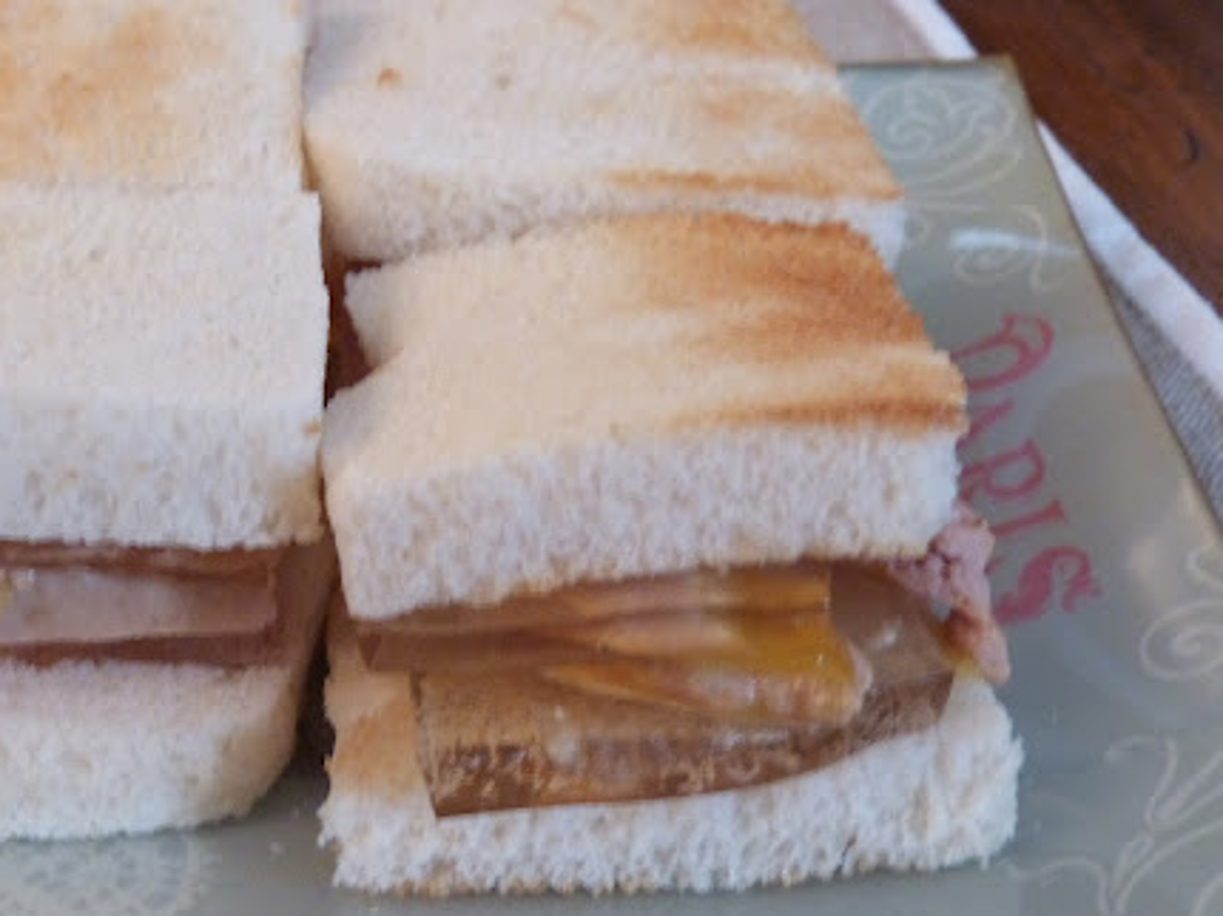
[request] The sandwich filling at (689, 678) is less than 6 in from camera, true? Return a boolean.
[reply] False
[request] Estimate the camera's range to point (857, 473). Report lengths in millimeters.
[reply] 207 mm, roughly.
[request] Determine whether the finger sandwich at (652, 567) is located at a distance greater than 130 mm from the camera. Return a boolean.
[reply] True
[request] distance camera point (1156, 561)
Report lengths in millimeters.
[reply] It's about 234 mm away.
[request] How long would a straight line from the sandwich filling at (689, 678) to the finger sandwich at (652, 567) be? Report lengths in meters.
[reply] Approximately 0.009 m.
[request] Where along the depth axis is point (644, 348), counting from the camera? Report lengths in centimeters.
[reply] Looks like 21.8 cm.
